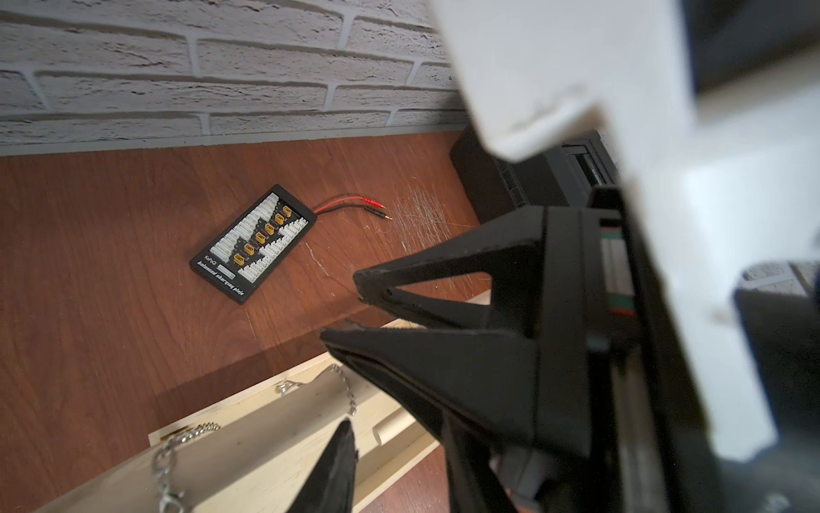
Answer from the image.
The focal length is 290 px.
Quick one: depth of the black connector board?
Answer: 13.3 inches or so.
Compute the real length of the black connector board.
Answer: 5.5 inches, roughly.
